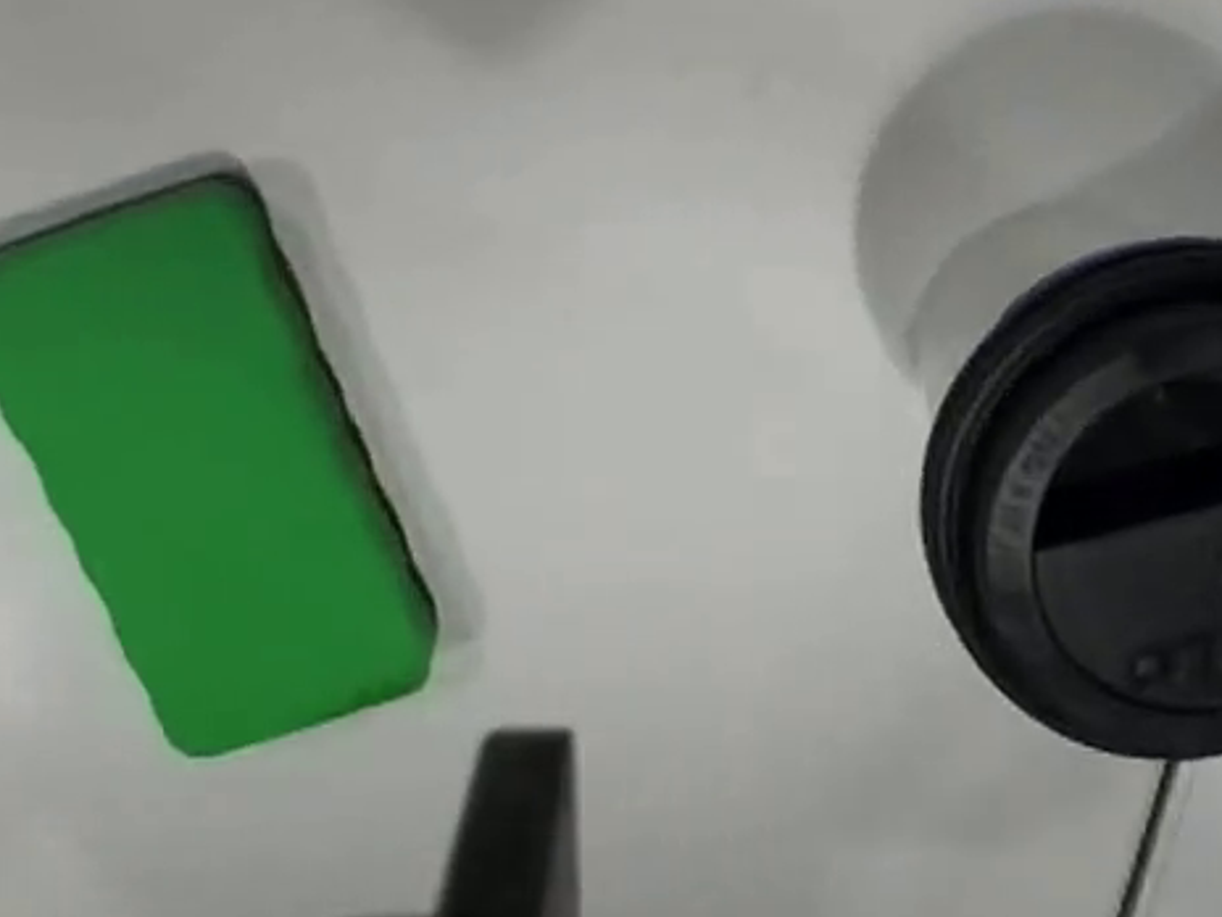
How wide is the green block at (132, 314) from the gripper's point of view? 2.2 inches
How long is the green block at (132, 314)? 4.1 inches
In terms of distance to the camera, which is greater: the green block at (132, 314) or the black lid at (1186, 472)? The green block
